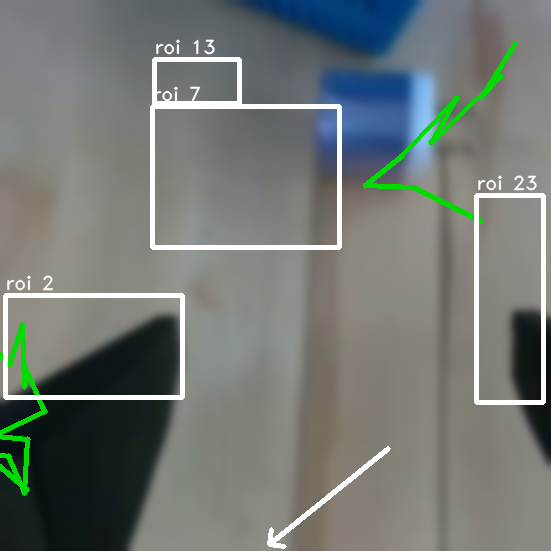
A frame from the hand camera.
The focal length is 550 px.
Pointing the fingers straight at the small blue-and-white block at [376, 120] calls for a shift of 0.4 inches right and 1.4 inches up.
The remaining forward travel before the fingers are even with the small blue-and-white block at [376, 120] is 2.7 inches.
